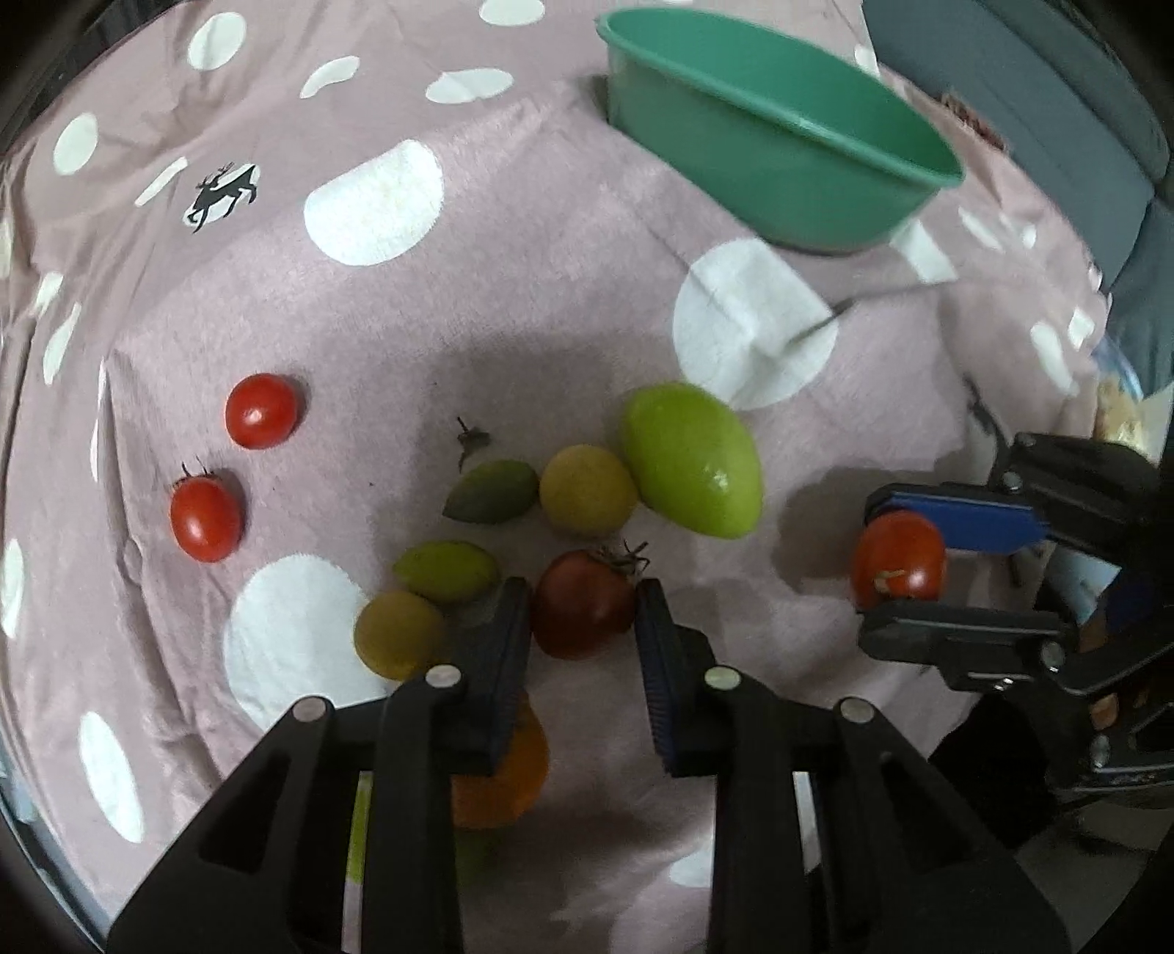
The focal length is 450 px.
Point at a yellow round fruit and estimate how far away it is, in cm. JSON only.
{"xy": [587, 490], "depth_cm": 12.4}
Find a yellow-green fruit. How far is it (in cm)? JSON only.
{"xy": [396, 635], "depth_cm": 11.0}
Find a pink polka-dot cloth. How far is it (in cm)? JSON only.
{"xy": [513, 294], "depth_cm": 15.9}
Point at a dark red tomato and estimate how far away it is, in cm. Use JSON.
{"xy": [583, 613], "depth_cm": 10.7}
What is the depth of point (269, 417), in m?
0.130
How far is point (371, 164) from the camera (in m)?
0.154
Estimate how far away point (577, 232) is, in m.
0.160
